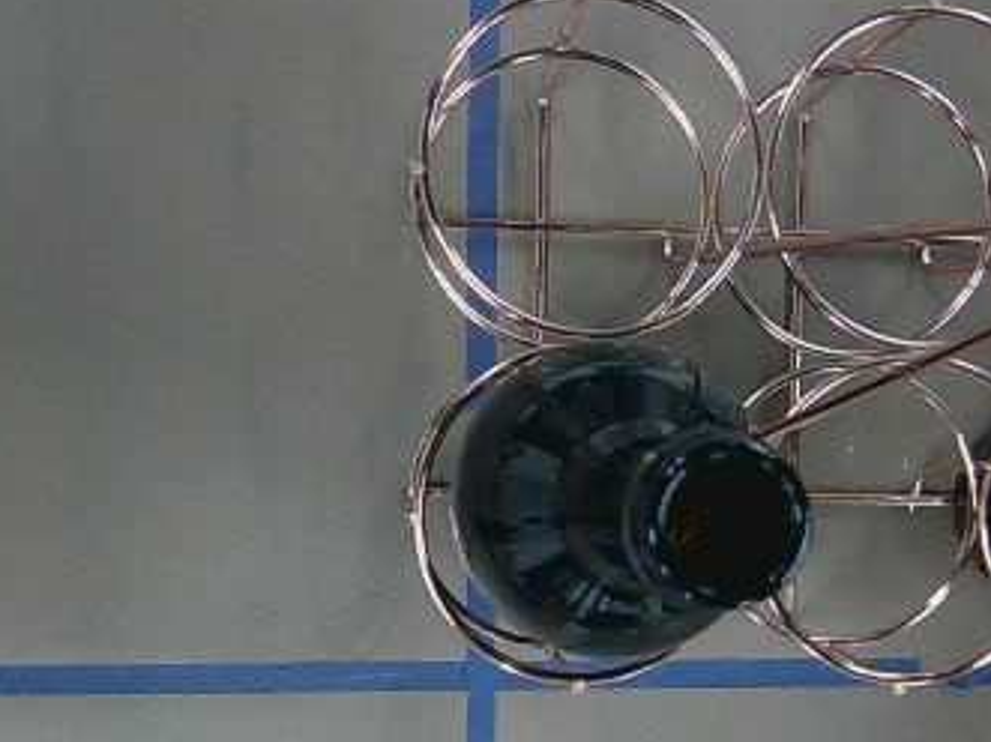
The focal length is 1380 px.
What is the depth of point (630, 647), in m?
0.31
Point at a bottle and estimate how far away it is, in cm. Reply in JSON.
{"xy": [624, 510], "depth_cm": 22.6}
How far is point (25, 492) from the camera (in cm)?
44.4
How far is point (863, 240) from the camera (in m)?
0.47
